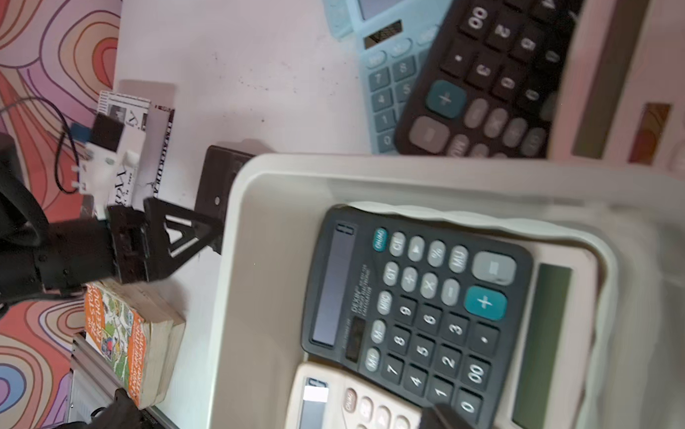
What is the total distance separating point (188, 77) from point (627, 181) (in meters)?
0.51

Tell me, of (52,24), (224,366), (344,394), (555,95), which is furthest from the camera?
(52,24)

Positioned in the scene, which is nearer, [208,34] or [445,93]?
[445,93]

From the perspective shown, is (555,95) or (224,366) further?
(555,95)

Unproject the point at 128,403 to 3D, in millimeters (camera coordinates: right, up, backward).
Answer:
(-61, -51, -84)

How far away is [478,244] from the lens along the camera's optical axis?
237 mm

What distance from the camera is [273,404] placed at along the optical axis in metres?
0.26

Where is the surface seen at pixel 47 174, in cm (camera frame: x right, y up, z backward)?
(-55.4, 7.1, -54.2)

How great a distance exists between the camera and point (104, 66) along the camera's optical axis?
2.006ft

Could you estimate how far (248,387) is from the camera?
0.753ft

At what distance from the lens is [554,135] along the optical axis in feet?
0.69

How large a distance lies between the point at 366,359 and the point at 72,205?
652 mm

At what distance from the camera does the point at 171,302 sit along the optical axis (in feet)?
1.50

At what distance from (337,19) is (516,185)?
0.893ft

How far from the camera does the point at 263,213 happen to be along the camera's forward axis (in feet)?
0.73

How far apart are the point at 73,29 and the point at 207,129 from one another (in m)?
0.39

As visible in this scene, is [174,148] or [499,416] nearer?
[499,416]

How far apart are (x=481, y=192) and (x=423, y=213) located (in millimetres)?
99

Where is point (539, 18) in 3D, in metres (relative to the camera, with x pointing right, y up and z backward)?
(0.111, 0.105, -0.223)

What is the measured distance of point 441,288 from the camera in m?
0.24

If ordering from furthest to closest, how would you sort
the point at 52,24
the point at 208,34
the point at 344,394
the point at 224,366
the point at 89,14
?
1. the point at 89,14
2. the point at 52,24
3. the point at 208,34
4. the point at 344,394
5. the point at 224,366

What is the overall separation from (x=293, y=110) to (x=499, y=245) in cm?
25.2

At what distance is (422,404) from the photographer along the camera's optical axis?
0.802ft
